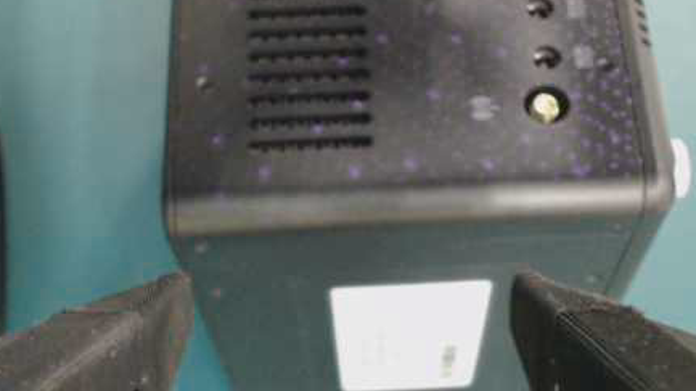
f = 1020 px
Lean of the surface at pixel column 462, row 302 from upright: 1 degree
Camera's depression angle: 59 degrees
